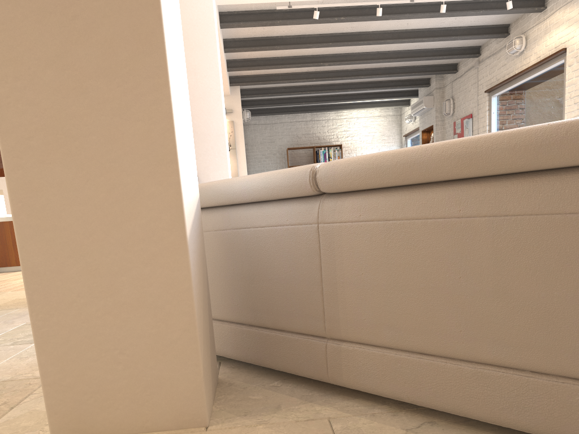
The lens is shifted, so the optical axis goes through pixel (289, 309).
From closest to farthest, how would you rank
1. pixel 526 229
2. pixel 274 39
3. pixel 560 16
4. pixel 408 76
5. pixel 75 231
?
1. pixel 526 229
2. pixel 75 231
3. pixel 560 16
4. pixel 274 39
5. pixel 408 76

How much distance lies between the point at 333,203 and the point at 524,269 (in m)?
0.58

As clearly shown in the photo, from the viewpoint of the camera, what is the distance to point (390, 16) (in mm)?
6064

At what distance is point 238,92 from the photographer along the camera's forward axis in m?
8.70

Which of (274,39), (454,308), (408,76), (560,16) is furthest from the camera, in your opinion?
(408,76)

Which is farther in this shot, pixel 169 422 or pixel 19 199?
pixel 169 422

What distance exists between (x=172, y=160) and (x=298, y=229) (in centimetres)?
45

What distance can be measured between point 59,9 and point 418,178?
0.98 metres

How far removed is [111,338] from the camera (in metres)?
1.37

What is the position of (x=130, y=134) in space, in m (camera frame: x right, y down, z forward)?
(-0.41, -0.45, 1.27)

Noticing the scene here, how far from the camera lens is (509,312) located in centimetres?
113

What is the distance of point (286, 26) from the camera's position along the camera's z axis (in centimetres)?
650

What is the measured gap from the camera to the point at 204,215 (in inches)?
75.7

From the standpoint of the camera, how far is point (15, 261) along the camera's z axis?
8.34 metres

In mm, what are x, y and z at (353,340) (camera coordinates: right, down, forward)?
(192, 95, 1487)

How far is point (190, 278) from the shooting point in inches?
53.2

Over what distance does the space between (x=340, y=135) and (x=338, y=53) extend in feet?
14.6

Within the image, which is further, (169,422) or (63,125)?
(169,422)

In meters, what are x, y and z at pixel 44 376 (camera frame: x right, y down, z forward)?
(-0.68, 0.19, 1.37)

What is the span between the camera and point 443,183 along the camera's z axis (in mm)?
1216

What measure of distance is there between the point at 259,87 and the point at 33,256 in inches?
358

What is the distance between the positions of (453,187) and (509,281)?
0.26m

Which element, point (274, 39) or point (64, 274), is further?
point (274, 39)
